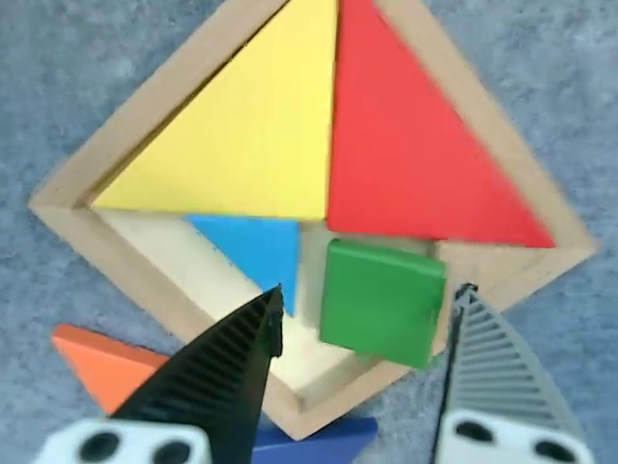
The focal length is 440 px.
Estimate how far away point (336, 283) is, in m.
0.132
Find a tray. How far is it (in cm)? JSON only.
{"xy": [72, 217], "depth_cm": 13.1}
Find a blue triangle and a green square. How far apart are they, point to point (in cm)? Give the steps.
Blue triangle: pixel (257, 247), depth ~ 13.2 cm
Green square: pixel (381, 302), depth ~ 13.1 cm
Gap in the image plane ~ 4.1 cm
Depth gap = 13.2 - 13.1 = 0.1 cm
Straight-line distance = sqrt(gap in the image plane**2 + depth gap**2) = sqrt(4.1**2 + 0.1**2) = 4.1 cm
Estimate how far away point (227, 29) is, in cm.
11.2
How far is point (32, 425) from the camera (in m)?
0.171
